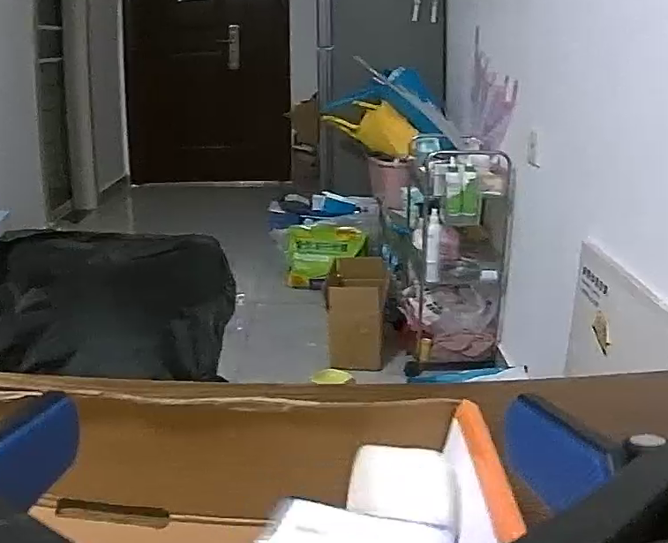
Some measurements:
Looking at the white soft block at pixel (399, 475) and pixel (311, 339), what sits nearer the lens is the white soft block at pixel (399, 475).
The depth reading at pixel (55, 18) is 3.40 m.
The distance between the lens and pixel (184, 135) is 4.56 m.
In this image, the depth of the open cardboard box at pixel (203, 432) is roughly 0.28 m.
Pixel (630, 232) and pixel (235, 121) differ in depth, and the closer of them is pixel (630, 232).
